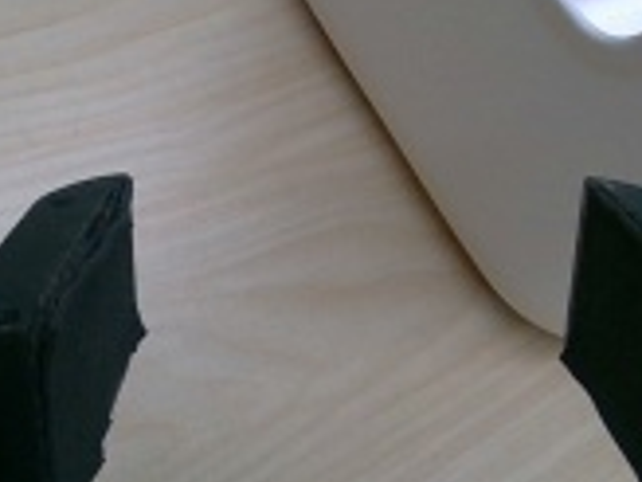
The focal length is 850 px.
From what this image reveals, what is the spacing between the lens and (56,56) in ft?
0.755

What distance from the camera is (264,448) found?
196 mm

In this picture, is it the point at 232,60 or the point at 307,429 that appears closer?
the point at 307,429

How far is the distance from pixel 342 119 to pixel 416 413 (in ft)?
0.290

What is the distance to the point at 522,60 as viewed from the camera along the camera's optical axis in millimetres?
183

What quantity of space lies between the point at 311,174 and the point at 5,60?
0.089m

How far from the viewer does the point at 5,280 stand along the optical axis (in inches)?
3.02

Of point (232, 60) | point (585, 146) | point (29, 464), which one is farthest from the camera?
point (232, 60)

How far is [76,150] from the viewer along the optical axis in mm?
218

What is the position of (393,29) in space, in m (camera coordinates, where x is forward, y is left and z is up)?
(0.219, -0.019, 0.055)

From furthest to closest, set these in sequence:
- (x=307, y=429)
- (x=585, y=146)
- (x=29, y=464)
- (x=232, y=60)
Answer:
(x=232, y=60), (x=307, y=429), (x=585, y=146), (x=29, y=464)

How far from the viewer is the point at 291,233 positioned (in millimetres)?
226

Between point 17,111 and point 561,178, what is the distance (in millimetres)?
137

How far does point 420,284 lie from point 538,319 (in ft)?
0.104

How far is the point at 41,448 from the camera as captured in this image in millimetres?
72

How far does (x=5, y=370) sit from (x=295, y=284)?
0.150 metres

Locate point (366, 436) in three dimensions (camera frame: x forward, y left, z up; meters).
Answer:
(0.205, -0.010, -0.046)

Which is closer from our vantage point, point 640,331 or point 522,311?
point 640,331

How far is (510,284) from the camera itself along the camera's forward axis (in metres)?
0.217

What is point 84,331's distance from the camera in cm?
8.1

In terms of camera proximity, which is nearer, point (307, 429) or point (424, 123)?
point (307, 429)

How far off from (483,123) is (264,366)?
0.255ft

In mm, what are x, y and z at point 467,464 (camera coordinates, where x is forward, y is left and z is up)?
(209, -35, -54)
